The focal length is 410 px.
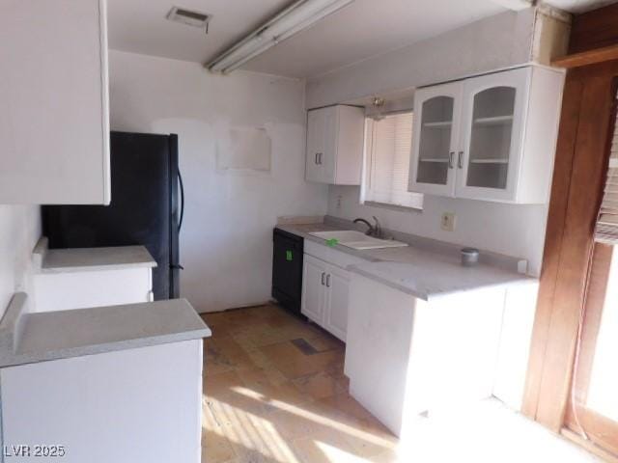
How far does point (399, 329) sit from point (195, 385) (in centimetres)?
118

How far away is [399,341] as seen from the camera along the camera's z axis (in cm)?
212

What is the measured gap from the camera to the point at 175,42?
2961 mm

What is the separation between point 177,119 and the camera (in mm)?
3500

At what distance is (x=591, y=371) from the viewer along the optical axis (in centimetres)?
215

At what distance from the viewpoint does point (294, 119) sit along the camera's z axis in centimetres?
403

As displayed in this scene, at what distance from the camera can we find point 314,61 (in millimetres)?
3289

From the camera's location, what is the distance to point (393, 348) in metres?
2.16

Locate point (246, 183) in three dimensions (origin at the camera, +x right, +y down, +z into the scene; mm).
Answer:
(-588, -451, 3873)

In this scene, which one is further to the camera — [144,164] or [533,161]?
[144,164]

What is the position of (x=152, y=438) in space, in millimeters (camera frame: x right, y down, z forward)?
(-467, 617, 1222)

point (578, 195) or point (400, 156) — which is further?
point (400, 156)

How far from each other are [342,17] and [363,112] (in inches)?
51.9

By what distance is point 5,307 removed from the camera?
1194 mm

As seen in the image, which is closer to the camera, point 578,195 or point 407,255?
point 578,195

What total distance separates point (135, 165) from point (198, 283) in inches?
58.0

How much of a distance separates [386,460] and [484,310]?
986 millimetres

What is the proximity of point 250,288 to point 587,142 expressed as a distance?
2.98 meters

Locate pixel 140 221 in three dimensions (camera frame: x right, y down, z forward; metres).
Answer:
(-1.10, -0.07, 2.67)

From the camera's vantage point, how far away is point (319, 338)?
3385 mm

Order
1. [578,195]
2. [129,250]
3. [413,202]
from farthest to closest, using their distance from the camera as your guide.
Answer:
1. [413,202]
2. [129,250]
3. [578,195]

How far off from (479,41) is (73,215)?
2.57 metres

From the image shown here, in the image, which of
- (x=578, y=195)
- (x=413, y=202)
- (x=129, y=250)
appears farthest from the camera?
(x=413, y=202)
